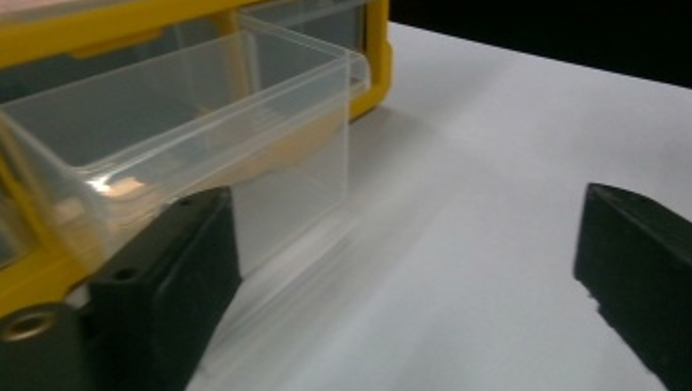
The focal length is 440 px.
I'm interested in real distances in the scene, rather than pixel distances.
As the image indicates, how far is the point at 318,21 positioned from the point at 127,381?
10.27 inches

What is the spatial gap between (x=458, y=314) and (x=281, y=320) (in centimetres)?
8.2

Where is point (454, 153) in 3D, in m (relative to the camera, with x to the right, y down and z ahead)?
(0.078, -0.030, 0.310)

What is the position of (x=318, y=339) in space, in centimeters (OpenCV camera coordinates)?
(-1.2, 6.3, 19.7)

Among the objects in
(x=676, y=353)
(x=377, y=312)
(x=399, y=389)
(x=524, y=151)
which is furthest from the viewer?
(x=524, y=151)

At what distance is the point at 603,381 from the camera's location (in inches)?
7.04

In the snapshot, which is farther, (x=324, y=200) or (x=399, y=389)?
(x=324, y=200)

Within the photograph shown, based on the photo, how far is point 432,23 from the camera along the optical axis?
639mm

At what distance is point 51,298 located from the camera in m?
0.205

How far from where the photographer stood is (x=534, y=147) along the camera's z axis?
316mm

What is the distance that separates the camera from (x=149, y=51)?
21.1cm

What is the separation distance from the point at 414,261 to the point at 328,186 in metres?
0.061

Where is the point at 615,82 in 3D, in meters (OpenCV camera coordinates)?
(0.256, -0.107, 0.402)

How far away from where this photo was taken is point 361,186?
28.1 centimetres

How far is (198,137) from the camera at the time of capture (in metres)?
0.138

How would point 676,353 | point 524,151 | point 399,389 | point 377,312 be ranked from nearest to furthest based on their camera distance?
point 676,353 < point 399,389 < point 377,312 < point 524,151

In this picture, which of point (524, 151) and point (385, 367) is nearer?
point (385, 367)

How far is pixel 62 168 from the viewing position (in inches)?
4.79

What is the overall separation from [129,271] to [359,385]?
135 mm

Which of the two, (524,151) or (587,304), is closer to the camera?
(587,304)

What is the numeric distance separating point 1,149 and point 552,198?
0.281 meters

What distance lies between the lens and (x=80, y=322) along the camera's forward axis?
0.065 m

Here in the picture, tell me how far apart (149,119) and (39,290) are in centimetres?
8.9
